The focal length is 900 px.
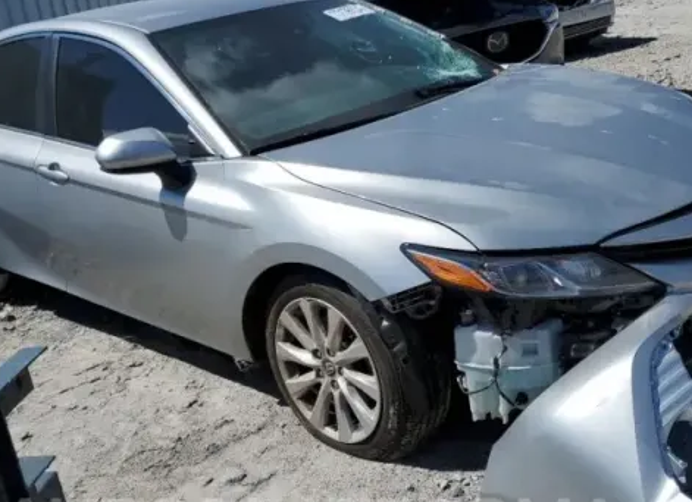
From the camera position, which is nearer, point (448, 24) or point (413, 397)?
point (413, 397)

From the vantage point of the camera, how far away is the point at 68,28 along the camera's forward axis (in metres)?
4.13

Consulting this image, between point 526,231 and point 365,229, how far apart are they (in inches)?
19.6

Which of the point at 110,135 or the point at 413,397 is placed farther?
the point at 110,135

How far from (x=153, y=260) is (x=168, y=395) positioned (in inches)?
26.9

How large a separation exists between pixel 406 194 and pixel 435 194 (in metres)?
0.09

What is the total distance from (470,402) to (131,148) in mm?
1491

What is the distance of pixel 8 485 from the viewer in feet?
5.33

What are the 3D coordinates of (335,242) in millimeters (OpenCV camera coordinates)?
(-33, -26, 2857)

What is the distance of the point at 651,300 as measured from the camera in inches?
105

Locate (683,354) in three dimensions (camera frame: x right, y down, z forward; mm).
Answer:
(1027, 314, 2778)

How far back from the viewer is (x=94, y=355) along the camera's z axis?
445cm

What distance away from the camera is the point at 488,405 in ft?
9.15

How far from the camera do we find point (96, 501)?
325 centimetres

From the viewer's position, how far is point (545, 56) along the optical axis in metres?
7.06

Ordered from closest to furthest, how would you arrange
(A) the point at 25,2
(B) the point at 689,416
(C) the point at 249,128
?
(B) the point at 689,416
(C) the point at 249,128
(A) the point at 25,2

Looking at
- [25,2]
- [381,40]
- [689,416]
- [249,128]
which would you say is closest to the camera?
[689,416]

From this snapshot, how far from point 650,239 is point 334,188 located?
3.25 feet

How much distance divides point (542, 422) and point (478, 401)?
32cm

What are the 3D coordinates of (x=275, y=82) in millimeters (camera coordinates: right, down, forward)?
(-286, -683, 3605)

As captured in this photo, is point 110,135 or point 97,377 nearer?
point 110,135

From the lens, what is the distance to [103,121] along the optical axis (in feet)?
12.6

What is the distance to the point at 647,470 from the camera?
2320 mm
